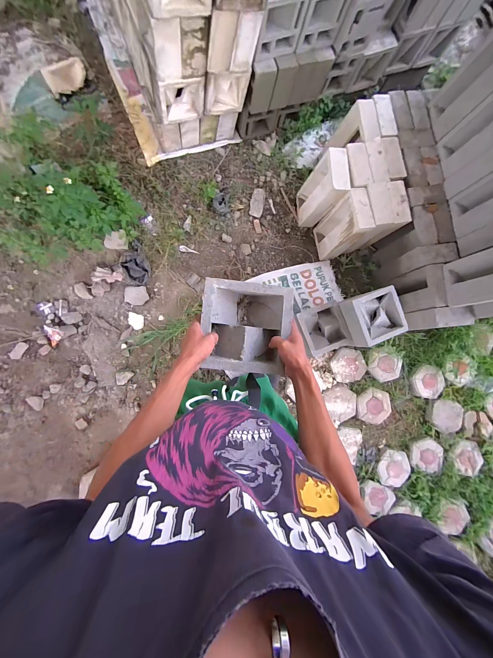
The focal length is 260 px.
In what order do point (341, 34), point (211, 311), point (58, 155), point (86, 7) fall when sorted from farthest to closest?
point (86, 7)
point (58, 155)
point (341, 34)
point (211, 311)

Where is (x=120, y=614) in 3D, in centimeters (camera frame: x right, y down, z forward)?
(-6.9, 15.5, 14.1)

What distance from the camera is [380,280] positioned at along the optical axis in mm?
1464

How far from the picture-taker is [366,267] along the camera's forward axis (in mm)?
1519

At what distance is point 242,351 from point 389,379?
124.8 centimetres

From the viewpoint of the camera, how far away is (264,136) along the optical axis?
1479mm

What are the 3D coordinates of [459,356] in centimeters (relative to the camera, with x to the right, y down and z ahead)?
(118.7, 15.1, 144.3)

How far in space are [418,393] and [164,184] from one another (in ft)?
6.111

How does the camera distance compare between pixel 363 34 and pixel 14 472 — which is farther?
pixel 14 472

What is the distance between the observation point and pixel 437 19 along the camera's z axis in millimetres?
1206

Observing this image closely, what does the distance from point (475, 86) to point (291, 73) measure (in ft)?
2.453

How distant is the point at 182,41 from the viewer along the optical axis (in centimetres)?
91.7

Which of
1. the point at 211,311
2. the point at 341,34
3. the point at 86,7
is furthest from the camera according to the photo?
the point at 86,7

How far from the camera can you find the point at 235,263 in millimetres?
1490

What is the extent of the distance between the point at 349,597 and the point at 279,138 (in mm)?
1821

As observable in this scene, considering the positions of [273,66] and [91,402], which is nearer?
[273,66]

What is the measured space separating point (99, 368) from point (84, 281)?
0.484m

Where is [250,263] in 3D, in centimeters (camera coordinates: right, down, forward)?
(2.4, -38.2, 150.0)

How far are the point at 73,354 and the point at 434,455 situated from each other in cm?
211.1

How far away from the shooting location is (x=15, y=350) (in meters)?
1.402

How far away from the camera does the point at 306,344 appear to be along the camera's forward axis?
110.2 cm

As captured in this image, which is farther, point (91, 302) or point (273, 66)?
point (91, 302)

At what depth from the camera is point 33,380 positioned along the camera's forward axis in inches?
55.96
